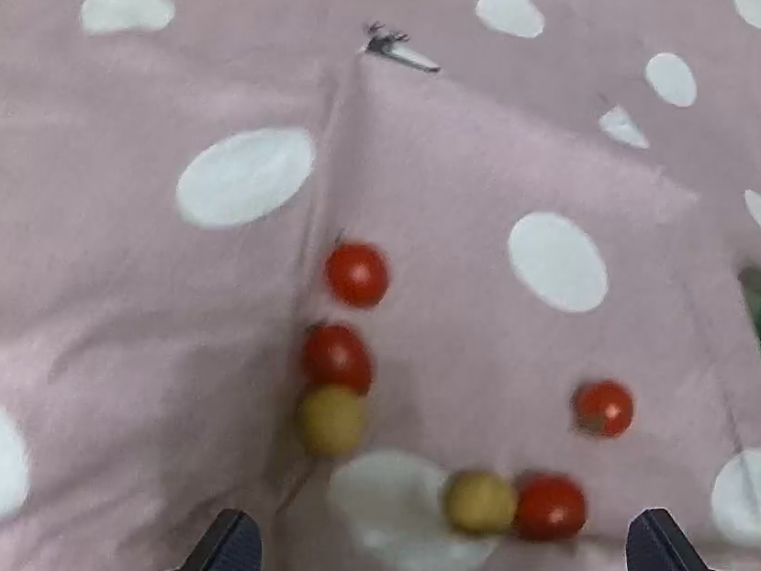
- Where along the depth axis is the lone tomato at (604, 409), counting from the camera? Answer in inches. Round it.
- ~10 in
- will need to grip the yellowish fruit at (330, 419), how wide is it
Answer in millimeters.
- ~24 mm
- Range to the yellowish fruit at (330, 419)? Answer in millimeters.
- ~199 mm
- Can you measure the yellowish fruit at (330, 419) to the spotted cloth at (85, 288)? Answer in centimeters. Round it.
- ~12 cm
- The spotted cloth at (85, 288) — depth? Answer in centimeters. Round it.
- ~19 cm
